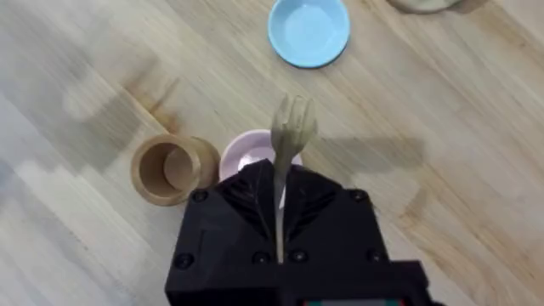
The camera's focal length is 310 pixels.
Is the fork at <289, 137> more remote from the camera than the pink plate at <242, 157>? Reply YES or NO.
NO

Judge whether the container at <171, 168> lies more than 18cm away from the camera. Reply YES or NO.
YES

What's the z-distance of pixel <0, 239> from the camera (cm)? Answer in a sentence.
The range from the camera to pixel <0, 239> is 30.9cm.

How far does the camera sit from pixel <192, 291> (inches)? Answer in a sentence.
The camera is separated from pixel <192, 291> by 3.9in.

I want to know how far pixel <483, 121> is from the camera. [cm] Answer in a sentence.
The range from the camera to pixel <483, 121> is 30.3cm.

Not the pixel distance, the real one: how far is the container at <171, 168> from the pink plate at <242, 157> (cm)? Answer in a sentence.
In the real scene, the container at <171, 168> and the pink plate at <242, 157> are separated by 6.8cm, point to point.

